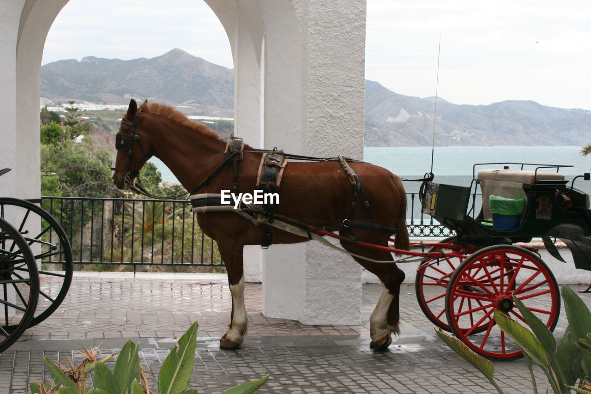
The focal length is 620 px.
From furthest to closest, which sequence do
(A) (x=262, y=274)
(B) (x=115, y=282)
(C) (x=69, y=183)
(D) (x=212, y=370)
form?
1. (C) (x=69, y=183)
2. (B) (x=115, y=282)
3. (A) (x=262, y=274)
4. (D) (x=212, y=370)

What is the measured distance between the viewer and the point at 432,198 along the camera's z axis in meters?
6.07

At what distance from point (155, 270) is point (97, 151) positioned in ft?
71.8

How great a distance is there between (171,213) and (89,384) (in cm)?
3284

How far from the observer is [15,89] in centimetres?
625

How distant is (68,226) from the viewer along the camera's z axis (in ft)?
114

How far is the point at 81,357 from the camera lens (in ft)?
18.1

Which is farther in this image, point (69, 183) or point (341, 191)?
point (69, 183)

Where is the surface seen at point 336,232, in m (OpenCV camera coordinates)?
(0.46, 0.40, 6.91)

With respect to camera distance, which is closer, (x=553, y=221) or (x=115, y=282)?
(x=553, y=221)

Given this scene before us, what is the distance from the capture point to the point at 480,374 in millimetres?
5348

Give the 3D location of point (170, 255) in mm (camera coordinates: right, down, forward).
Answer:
(-6785, 3174, 33438)

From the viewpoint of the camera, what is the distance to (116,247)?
3697cm

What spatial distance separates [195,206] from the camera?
572 centimetres

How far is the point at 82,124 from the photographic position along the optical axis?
65.2 metres

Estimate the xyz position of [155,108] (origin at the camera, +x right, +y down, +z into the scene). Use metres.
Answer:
(-1.34, -0.85, 5.91)

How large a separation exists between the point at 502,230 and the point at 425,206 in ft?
2.62

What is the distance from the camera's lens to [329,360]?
560 cm

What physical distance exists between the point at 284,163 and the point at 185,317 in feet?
8.16

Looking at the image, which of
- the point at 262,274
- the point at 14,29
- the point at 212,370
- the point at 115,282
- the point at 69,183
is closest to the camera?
the point at 212,370

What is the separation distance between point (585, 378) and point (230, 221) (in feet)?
12.2

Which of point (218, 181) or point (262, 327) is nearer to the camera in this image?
point (218, 181)

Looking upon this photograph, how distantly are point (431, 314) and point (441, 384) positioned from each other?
131 centimetres
